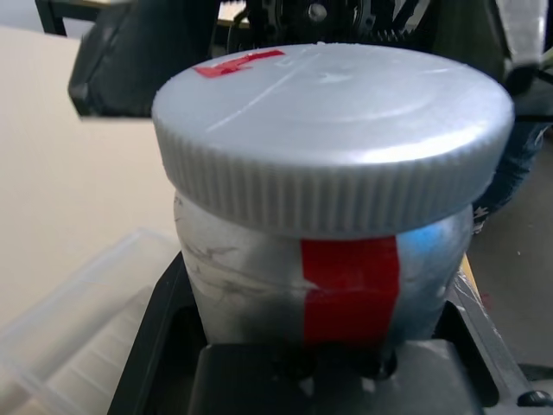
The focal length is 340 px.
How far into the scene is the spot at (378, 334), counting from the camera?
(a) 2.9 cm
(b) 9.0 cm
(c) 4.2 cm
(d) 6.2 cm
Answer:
(d)
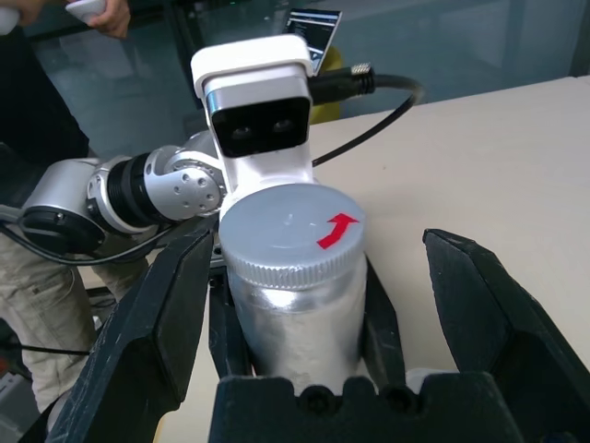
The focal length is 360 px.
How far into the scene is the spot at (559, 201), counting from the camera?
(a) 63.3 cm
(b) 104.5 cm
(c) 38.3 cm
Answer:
(c)
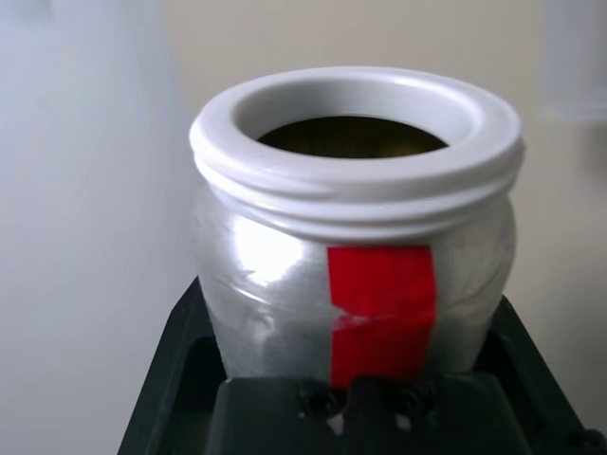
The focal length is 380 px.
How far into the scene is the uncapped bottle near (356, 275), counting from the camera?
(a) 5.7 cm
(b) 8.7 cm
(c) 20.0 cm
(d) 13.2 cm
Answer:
(a)
